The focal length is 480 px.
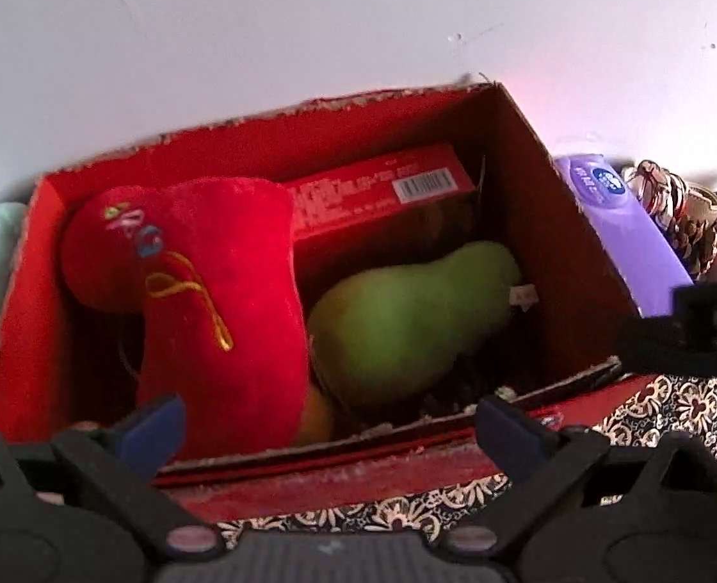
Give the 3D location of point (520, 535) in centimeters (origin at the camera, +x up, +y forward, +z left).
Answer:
(-3.6, 6.2, -2.5)

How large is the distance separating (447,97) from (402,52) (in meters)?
0.042

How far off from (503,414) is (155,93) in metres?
0.227

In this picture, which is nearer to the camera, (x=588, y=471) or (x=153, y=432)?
(x=588, y=471)

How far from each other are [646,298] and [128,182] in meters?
0.333

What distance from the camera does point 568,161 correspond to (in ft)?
0.998

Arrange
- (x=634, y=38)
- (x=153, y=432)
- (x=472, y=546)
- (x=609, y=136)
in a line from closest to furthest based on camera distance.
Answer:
1. (x=472, y=546)
2. (x=153, y=432)
3. (x=634, y=38)
4. (x=609, y=136)

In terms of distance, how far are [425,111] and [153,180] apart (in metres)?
0.168

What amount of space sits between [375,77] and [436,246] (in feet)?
0.363

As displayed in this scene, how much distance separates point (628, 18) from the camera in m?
0.211

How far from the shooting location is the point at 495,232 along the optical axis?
0.296m

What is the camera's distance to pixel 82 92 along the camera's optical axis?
212 mm

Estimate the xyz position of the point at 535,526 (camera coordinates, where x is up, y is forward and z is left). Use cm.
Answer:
(-3.7, 6.5, -2.8)

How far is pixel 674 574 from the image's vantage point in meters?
0.045

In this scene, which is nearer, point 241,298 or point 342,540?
point 342,540

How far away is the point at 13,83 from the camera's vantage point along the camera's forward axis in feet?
0.634

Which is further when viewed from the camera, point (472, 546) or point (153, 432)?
point (153, 432)

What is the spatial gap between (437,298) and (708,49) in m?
0.259

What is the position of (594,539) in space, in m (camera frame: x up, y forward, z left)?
(-0.036, 0.056, -0.034)

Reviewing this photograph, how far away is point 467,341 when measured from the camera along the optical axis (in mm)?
261

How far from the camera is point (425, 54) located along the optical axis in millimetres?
229

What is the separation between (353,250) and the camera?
0.918 ft

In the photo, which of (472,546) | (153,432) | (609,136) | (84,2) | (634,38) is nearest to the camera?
(472,546)
